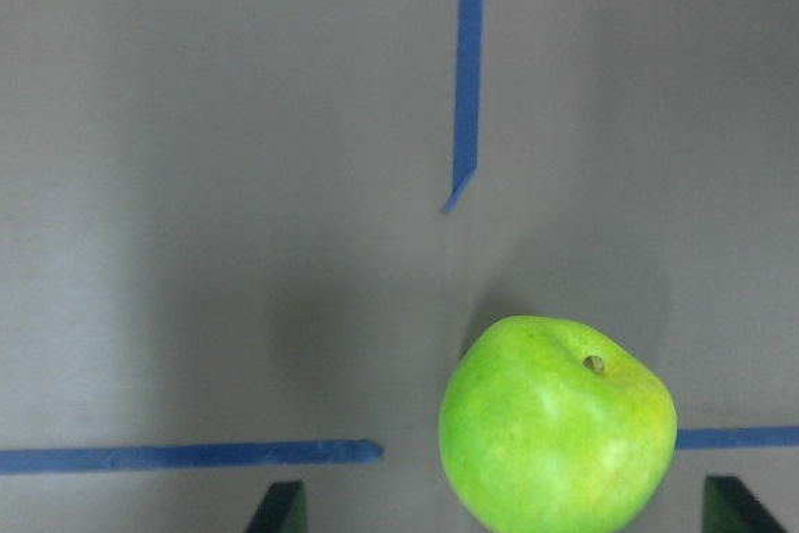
the apple @ <560, 425> ahead of fingertips along the approach axis:
4 cm.
TCP line-up move for the apple @ <560, 425>:
2 cm right and 0 cm up.
